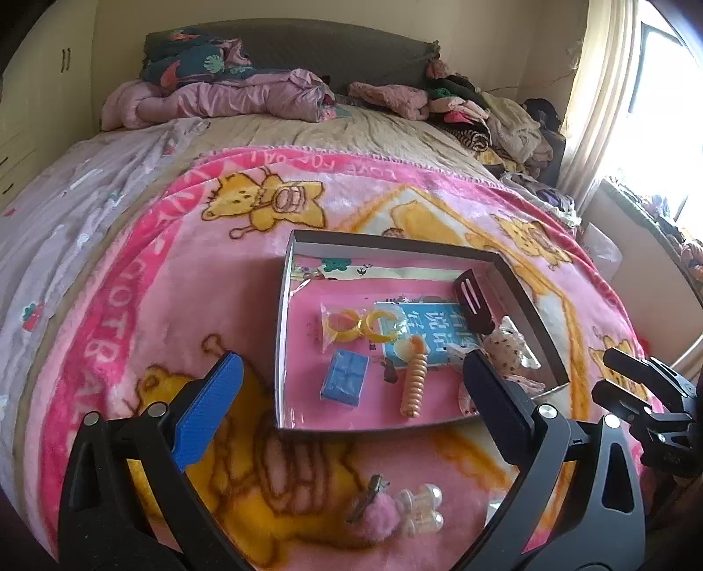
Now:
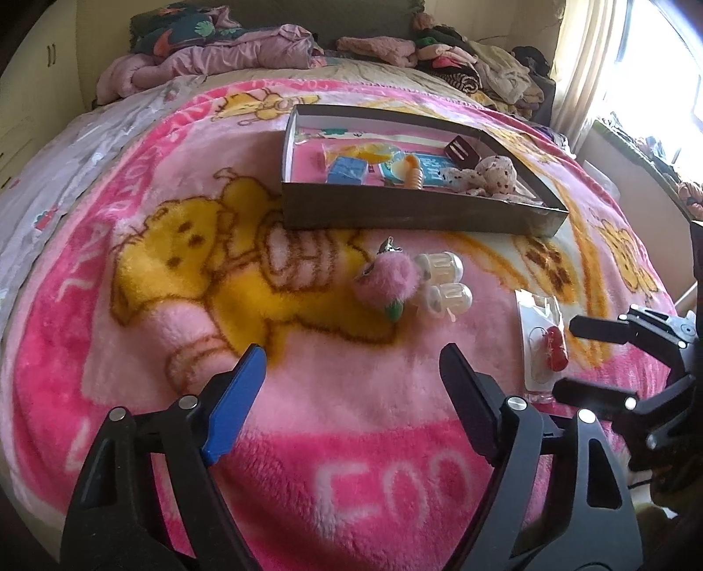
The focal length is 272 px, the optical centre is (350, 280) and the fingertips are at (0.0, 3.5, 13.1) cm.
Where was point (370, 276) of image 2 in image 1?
[358, 526]
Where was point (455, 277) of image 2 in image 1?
[433, 508]
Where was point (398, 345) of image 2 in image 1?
[376, 548]
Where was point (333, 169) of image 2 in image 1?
[330, 380]
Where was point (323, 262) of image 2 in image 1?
[318, 488]
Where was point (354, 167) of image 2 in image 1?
[354, 372]
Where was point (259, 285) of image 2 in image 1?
[263, 510]
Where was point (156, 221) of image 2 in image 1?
[148, 394]
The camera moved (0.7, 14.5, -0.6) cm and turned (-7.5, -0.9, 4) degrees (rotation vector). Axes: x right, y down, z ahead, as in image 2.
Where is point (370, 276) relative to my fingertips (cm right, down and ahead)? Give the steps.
Match in image 1: (358, 526)
Lens distortion: too large to triangulate
Estimated depth ≈ 14.6 cm
Right of the camera = (x - centre x) · depth / focal length = (370 - 350) · 14.6 / 272 = 1.1 cm
Down from the camera = (y - centre y) · depth / focal length = (276 - 280) · 14.6 / 272 = -0.2 cm
From the fingertips = (right, down, depth) - fingertips = (1.1, -0.2, 14.6) - (0.0, 3.5, 13.1) = (1.1, -3.7, 1.5) cm
Would the fingertips close on that exact spot? no
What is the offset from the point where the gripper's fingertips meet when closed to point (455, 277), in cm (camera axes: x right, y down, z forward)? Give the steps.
Match in image 1: (433, 508)
Lens distortion: too large to triangulate
Estimated depth ≈ 16.1 cm
Right of the camera ≈ 6.5 cm
Down from the camera ≈ -0.2 cm
From the fingertips = (right, down, depth) - fingertips = (6.5, -0.2, 16.1) - (0.0, 3.5, 13.1) = (6.5, -3.7, 3.0) cm
Would the fingertips close on that exact spot? no
